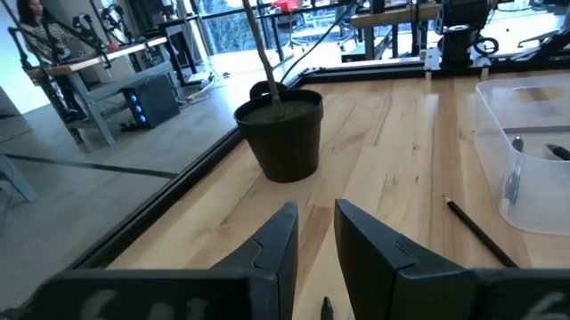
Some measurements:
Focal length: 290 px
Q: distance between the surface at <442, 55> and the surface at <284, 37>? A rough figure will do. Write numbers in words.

three hundred seventy-six centimetres

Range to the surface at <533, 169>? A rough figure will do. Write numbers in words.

twenty-three centimetres

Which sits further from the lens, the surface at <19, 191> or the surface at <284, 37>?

the surface at <284, 37>

